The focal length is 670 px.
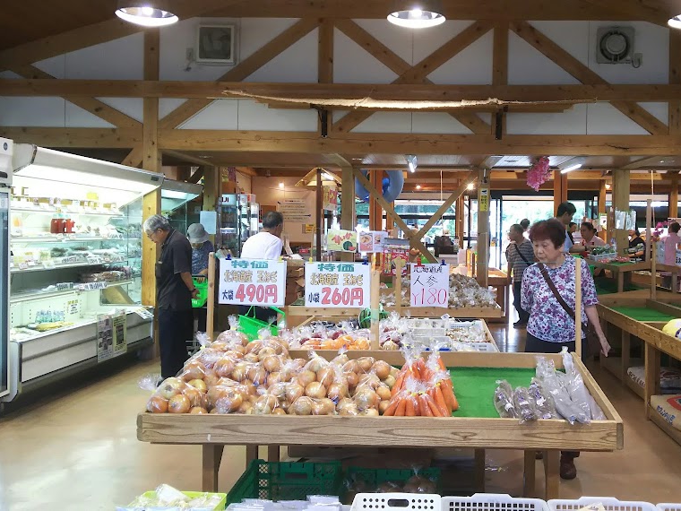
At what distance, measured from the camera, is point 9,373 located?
223 inches

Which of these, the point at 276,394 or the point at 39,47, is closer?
the point at 276,394

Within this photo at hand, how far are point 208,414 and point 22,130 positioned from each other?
22.1 feet

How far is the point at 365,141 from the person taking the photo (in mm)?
8257

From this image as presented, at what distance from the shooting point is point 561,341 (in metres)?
4.36

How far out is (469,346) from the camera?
15.4ft

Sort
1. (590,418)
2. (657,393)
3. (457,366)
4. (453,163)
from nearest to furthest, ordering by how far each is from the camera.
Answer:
(590,418) → (457,366) → (657,393) → (453,163)

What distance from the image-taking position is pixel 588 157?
8.76 m

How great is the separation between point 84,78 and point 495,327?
710cm

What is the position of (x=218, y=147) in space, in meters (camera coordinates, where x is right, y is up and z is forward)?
(-1.50, 1.33, 8.23)

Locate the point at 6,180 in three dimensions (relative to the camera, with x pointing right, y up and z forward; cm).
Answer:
(-272, 61, 545)

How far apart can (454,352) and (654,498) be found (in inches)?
63.7

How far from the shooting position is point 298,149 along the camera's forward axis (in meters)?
8.24

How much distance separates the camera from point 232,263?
415 centimetres

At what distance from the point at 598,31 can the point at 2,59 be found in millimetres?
7300

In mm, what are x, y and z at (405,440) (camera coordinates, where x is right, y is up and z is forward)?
(266, -759, 2741)

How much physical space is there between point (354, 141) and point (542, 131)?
232 cm

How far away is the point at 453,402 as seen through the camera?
303 centimetres

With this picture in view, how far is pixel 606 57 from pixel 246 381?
22.5 feet

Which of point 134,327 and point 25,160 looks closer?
point 25,160

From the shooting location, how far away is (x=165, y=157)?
9.64m

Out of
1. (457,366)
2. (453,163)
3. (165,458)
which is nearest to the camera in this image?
(457,366)

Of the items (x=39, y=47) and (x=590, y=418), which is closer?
(x=590, y=418)
